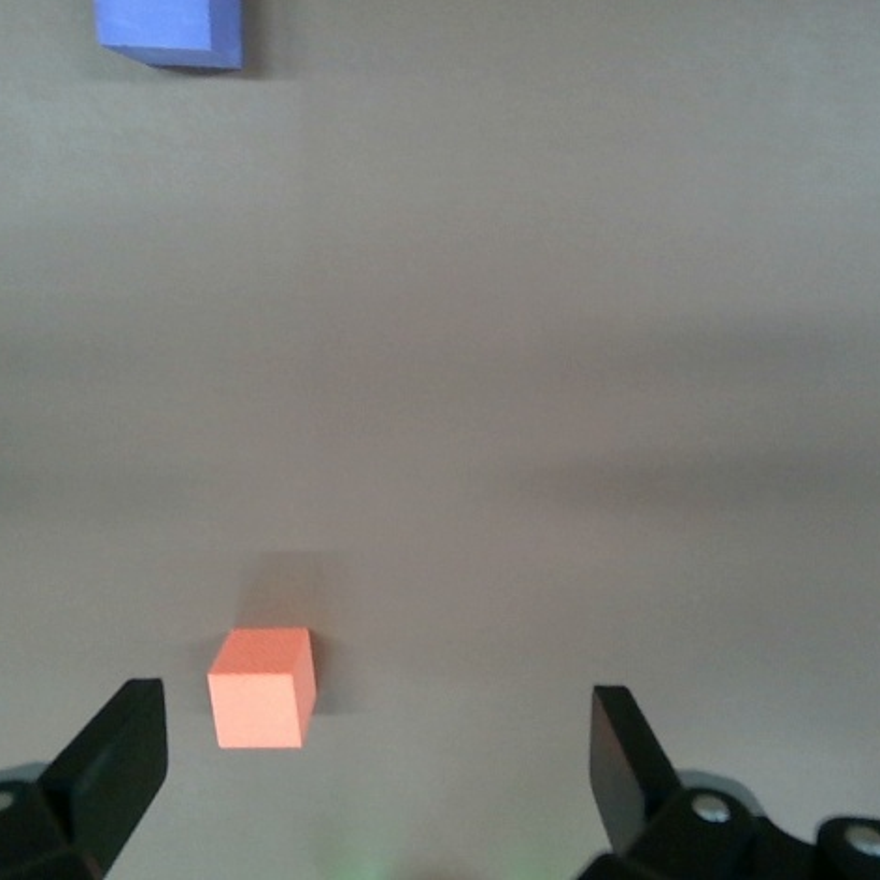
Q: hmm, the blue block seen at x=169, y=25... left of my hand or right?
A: The blue block seen at x=169, y=25? left.
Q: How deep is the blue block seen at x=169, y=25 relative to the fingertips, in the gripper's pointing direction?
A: The blue block seen at x=169, y=25 is 239 mm ahead.
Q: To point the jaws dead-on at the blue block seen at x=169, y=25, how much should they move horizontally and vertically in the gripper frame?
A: The gripper should go 124 mm left and 246 mm up.
